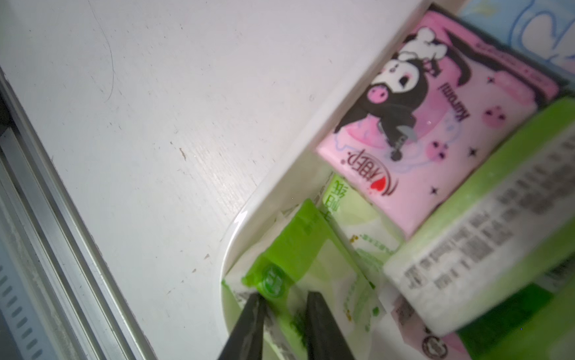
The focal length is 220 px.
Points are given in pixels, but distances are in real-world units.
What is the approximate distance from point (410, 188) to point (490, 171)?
0.023 m

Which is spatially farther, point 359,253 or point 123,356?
point 123,356

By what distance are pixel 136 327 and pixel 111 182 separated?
118 mm

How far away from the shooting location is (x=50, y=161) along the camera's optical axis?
20.1cm

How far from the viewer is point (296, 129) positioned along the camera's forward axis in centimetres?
15.7

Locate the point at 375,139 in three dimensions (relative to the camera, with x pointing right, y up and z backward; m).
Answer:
(0.034, 0.015, -0.087)

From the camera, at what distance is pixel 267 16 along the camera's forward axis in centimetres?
15.9

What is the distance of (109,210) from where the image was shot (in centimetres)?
18.9

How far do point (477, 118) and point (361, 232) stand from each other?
0.064 meters

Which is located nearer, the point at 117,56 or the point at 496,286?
the point at 496,286

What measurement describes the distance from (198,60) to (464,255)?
19.3cm

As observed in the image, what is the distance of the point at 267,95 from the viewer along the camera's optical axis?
160mm

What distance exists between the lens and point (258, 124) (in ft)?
0.531

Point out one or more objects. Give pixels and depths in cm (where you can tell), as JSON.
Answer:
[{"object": "green-white tissue pack", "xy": [305, 256], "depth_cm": 9.8}, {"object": "white storage box", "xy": [271, 186]}, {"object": "light blue pack", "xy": [528, 25], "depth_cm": 8.1}]

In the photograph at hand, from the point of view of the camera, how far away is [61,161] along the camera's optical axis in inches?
7.83

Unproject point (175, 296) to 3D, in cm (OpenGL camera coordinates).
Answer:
(-9.2, -8.8, -17.8)

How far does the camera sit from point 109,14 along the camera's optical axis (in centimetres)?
18.5

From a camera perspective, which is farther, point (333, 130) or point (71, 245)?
point (71, 245)
